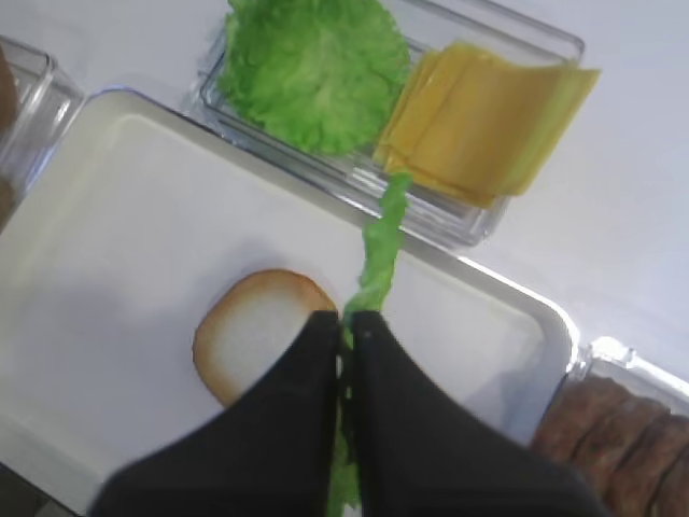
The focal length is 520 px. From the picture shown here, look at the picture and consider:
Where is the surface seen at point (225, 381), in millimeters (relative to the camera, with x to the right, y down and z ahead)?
(-76, 87, 328)

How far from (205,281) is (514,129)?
22.0cm

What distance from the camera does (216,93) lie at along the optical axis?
313 mm

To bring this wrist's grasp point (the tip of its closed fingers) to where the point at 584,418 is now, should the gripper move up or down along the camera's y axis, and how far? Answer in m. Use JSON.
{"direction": "down", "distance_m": 0.063}

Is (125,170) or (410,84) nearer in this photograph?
(410,84)

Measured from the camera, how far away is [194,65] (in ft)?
1.268

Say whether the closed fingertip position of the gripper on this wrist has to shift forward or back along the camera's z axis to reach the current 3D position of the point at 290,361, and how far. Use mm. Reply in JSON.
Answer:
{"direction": "back", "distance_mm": 31}

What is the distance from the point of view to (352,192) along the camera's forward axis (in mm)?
333

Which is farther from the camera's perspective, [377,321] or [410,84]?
[410,84]

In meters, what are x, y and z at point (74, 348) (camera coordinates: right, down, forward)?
(-0.184, 0.072, 0.359)

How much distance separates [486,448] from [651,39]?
1.280 feet

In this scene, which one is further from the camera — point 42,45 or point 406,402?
point 42,45

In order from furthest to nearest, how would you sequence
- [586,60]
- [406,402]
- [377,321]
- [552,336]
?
1. [586,60]
2. [552,336]
3. [377,321]
4. [406,402]

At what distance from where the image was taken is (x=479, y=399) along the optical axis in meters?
0.333

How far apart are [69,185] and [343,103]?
0.203m

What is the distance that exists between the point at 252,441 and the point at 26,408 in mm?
365

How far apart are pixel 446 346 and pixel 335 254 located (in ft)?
0.309

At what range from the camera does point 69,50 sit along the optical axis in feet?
1.299

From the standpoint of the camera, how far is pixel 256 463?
0.058 m

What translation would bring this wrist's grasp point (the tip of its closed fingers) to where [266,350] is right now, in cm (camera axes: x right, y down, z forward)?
(-5.1, 4.3, 20.9)

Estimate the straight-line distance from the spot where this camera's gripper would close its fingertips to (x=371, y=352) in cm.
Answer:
2.9

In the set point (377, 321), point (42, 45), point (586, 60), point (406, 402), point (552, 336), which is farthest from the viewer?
point (42, 45)

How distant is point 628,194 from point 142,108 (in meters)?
0.337

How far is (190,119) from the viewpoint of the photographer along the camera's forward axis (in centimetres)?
36.1

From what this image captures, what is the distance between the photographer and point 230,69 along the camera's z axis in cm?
30.3

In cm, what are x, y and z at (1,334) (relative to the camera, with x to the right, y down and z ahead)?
(-23.8, 6.4, 36.5)

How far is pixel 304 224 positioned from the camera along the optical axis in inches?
14.19
